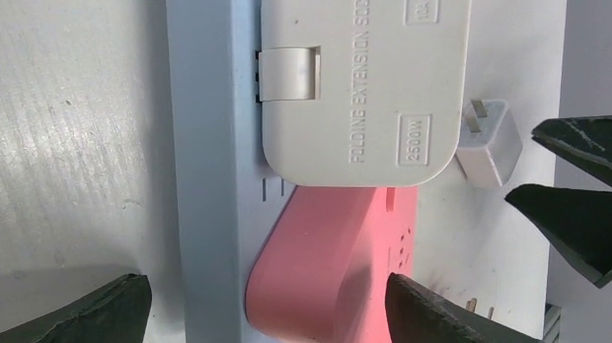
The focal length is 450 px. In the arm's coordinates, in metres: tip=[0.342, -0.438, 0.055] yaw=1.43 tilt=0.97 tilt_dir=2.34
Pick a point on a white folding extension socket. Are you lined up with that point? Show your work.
White folding extension socket: at (362, 80)
Where the gripper would land if it went straight down: (262, 287)
Offset right in the picture ≈ -0.001 m
Offset up in the picture ≈ 0.063 m
Picture right, in the arm's axes = (cos(yaw), sin(yaw)) = (cos(1.43), sin(1.43)) = (0.140, 0.990)
Picture up, in the arm's axes = (-sin(yaw), cos(yaw)) = (-0.990, 0.140)
Move = offset right × picture right + offset up × picture up = -0.001 × (0.140, 0.990) + 0.063 × (-0.990, 0.140) = (-0.063, 0.008) m
New position = tip + move = (0.342, -0.438) + (-0.063, 0.008) = (0.279, -0.430) m
Distance to move = √((-0.063)² + 0.008²) = 0.064 m
Lined up (within 0.02 m)? 0.064 ≥ 0.02, so no
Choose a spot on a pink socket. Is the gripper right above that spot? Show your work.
Pink socket: at (328, 277)
Where the gripper would land if it went straight down: (262, 287)
Offset right in the picture ≈ -0.003 m
Offset up in the picture ≈ 0.011 m
Picture right, in the arm's axes = (cos(yaw), sin(yaw)) = (cos(1.43), sin(1.43)) = (0.140, 0.990)
Picture up, in the arm's axes = (-sin(yaw), cos(yaw)) = (-0.990, 0.140)
Move = offset right × picture right + offset up × picture up = -0.003 × (0.140, 0.990) + 0.011 × (-0.990, 0.140) = (-0.011, -0.001) m
New position = tip + move = (0.342, -0.438) + (-0.011, -0.001) = (0.331, -0.439) m
Distance to move = √((-0.011)² + (-0.001)²) = 0.011 m
Lined up (within 0.02 m)? 0.011 < 0.02, so yes
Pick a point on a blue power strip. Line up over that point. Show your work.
Blue power strip: at (209, 188)
Where the gripper would land if it went straight down: (262, 287)
Offset right in the picture ≈ -0.022 m
Offset up in the picture ≈ 0.034 m
Picture right, in the arm's axes = (cos(yaw), sin(yaw)) = (cos(1.43), sin(1.43)) = (0.140, 0.990)
Picture up, in the arm's axes = (-sin(yaw), cos(yaw)) = (-0.990, 0.140)
Move = offset right × picture right + offset up × picture up = -0.022 × (0.140, 0.990) + 0.034 × (-0.990, 0.140) = (-0.037, -0.017) m
New position = tip + move = (0.342, -0.438) + (-0.037, -0.017) = (0.305, -0.455) m
Distance to move = √((-0.037)² + (-0.017)²) = 0.041 m
Lined up before moving (within 0.02 m)? 0.041 ≥ 0.02, so no
